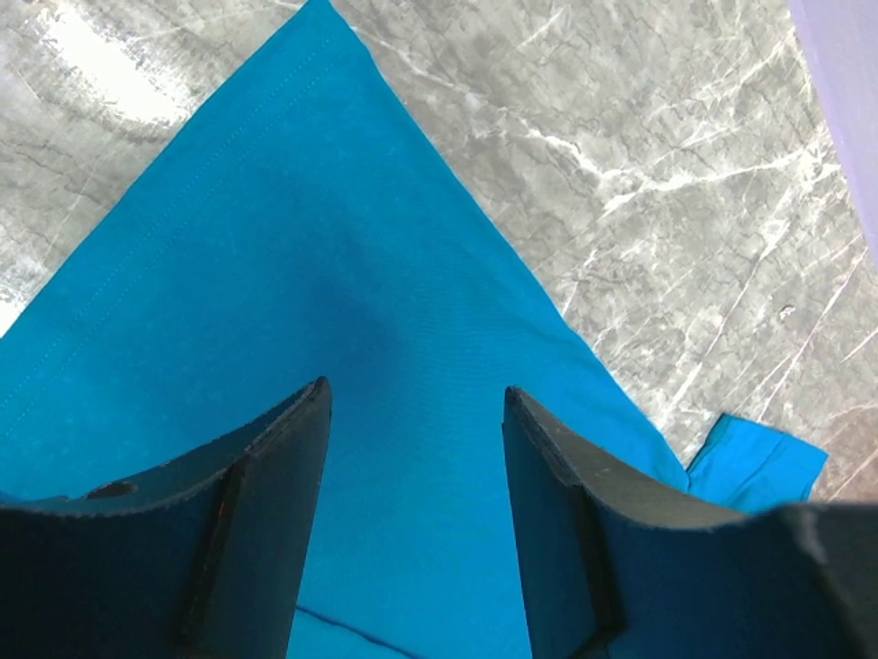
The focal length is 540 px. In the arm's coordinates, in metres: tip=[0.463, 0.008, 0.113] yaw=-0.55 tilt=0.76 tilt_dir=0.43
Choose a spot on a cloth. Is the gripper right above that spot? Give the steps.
Cloth: pixel (299, 240)
Spot straight below the gripper: (318, 320)
Error right in the image ≈ -0.006 m
Error up in the image ≈ 0.035 m
Image right, in the arm's axes = (cos(yaw), sin(yaw)) = (cos(-0.55), sin(-0.55)) = (0.853, -0.523)
Image up, in the arm's axes = (-sin(yaw), cos(yaw)) = (0.523, 0.853)
Move = error right * image right + error up * image up = -0.006 * (0.853, -0.523) + 0.035 * (0.523, 0.853) = (0.013, 0.033) m
Target = tip + move = (0.463, 0.008) + (0.013, 0.033) = (0.476, 0.041) m
Length of the move = sqrt(0.013^2 + 0.033^2) = 0.035 m
Lined up (within 0.02 m)? 0.035 >= 0.02, so no
